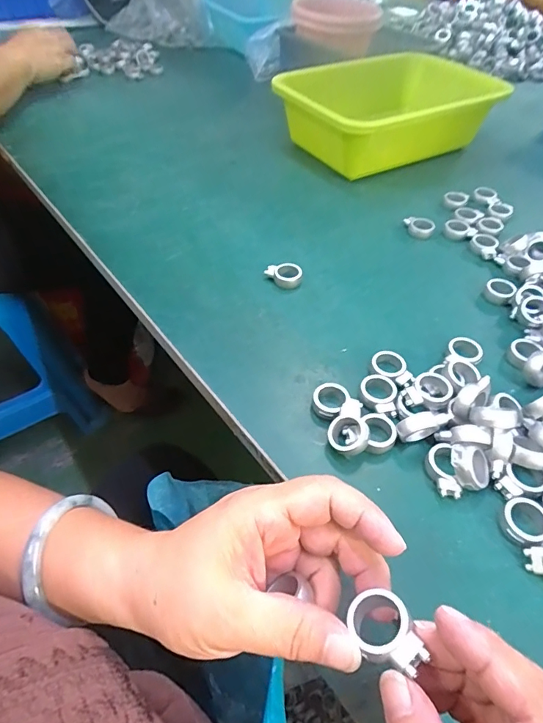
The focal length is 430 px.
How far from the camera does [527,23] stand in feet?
2.690

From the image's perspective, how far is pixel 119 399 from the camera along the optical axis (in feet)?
3.681

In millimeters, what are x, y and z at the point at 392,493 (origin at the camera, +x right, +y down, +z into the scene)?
(75, 82, 270)

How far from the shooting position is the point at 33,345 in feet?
2.951

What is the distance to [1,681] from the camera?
0.521 ft

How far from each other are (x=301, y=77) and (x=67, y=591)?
621mm

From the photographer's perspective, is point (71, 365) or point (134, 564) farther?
point (71, 365)

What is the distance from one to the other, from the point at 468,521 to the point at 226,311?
239 millimetres

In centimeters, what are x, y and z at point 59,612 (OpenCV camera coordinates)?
(-10.5, 12.5, 21.5)

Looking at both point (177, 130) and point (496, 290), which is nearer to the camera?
point (496, 290)

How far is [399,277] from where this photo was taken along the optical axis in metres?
0.416

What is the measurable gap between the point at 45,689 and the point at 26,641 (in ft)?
0.071

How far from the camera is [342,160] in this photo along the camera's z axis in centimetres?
52.1

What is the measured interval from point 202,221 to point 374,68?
0.372 meters

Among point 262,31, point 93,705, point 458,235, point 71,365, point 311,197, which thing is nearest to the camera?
point 93,705

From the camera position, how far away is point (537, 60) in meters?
0.808

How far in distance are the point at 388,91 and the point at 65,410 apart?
3.122 feet

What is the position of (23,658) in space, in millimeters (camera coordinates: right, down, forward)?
(-98, 117, 171)

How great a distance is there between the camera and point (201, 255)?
0.432 metres

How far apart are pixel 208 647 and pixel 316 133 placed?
53.2cm

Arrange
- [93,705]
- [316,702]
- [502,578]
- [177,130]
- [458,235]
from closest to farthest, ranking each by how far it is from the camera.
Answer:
1. [93,705]
2. [502,578]
3. [458,235]
4. [177,130]
5. [316,702]

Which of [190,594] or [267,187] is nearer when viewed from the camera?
[190,594]

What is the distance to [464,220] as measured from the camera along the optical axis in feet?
1.535
